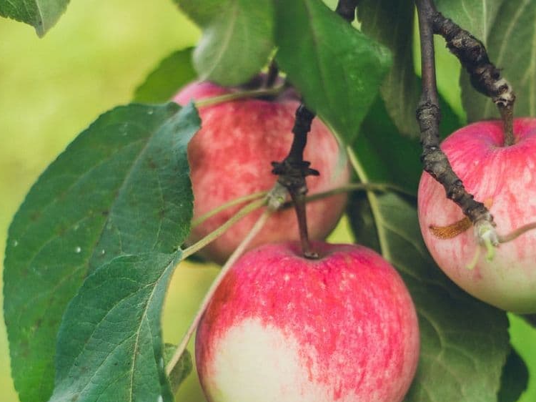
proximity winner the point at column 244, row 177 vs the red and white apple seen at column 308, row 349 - The red and white apple seen at column 308, row 349.
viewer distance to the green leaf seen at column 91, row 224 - 39.3 cm.
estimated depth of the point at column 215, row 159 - 42.0 cm.
